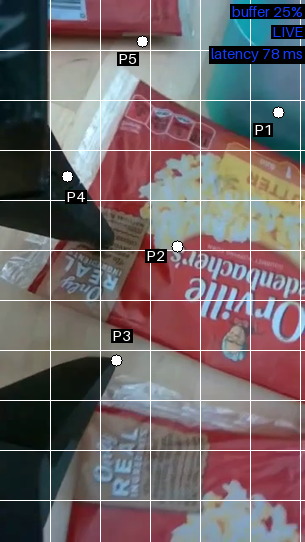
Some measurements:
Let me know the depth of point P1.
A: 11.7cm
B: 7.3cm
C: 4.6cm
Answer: A
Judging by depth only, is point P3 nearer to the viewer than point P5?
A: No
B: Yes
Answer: B
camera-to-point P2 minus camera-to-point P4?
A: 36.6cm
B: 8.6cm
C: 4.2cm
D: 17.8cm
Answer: C
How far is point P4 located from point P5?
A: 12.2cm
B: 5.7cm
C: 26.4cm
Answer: A
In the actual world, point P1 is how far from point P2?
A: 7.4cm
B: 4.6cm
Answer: A
